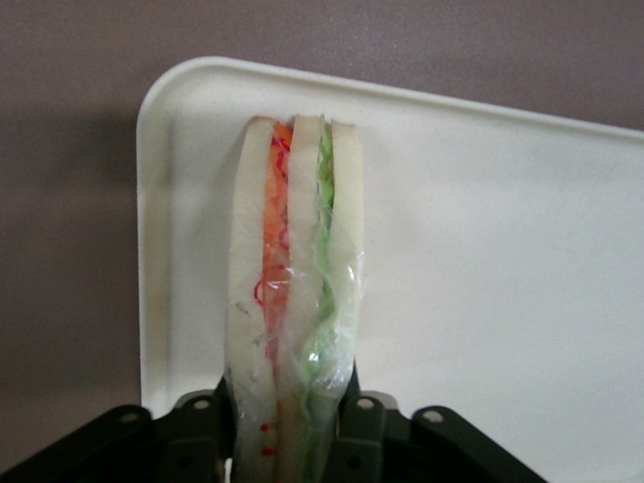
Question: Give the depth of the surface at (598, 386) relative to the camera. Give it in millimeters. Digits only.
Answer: 265

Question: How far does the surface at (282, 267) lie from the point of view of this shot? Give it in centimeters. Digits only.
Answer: 12.8

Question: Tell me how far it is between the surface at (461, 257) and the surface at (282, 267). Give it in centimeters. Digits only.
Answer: 12.4

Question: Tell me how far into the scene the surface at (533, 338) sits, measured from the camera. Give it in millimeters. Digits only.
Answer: 242

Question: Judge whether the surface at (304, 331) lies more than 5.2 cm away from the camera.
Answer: Yes

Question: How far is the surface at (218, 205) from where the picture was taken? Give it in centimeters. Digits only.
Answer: 18.5

